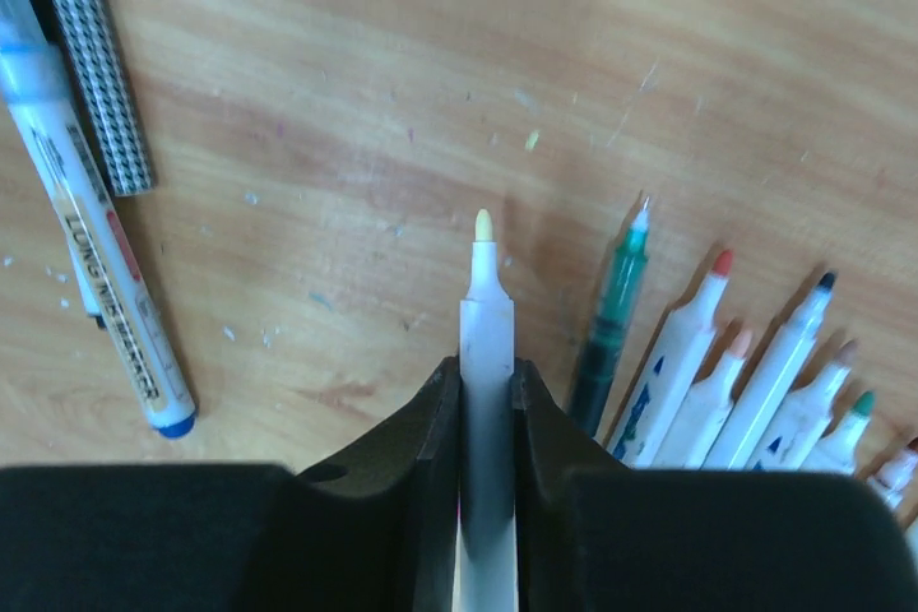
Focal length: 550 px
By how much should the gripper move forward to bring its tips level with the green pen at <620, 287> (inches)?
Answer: 0.4
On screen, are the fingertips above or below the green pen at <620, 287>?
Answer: below
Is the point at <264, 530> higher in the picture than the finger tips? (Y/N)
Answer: N
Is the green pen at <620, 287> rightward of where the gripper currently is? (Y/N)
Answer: Y
